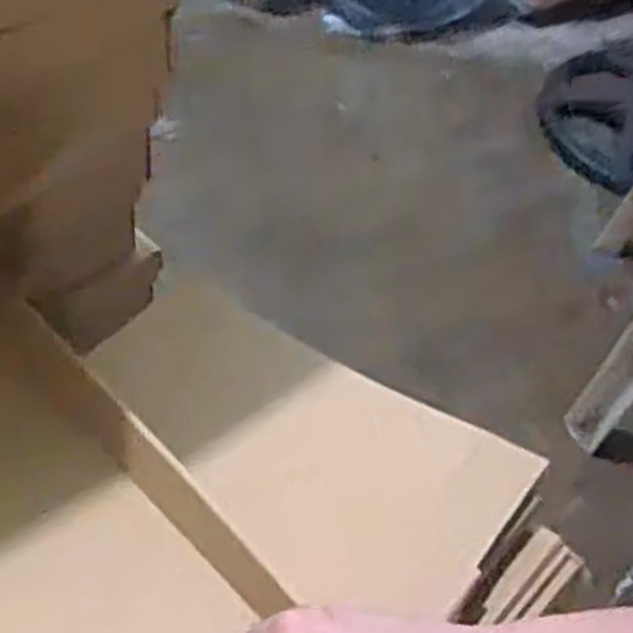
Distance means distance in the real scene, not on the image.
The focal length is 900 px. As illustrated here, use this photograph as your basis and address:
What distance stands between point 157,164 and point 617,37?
96.9cm

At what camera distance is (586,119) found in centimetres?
161.4

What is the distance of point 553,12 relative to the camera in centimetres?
182.7

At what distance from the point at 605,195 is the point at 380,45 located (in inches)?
20.34

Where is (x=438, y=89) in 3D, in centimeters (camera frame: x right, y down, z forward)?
(23.1, -43.5, 171.6)

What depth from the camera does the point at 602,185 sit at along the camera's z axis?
62.03 inches

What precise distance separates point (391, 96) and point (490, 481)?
1.28 meters

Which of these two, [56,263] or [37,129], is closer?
[37,129]

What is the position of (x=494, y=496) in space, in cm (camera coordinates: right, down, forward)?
(10.3, 10.4, 53.1)

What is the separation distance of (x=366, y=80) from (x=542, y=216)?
1.422 ft

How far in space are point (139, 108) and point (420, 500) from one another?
41.4 centimetres

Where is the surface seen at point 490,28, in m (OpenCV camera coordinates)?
(0.356, -0.595, 1.854)

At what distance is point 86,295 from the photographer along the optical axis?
0.86 meters

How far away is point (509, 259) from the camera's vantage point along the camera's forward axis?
1.55m

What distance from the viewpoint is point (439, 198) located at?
163.4 cm

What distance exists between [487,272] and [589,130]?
32.3cm

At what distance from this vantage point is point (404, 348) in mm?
1481

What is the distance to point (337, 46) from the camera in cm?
171.7

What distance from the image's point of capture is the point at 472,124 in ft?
5.51
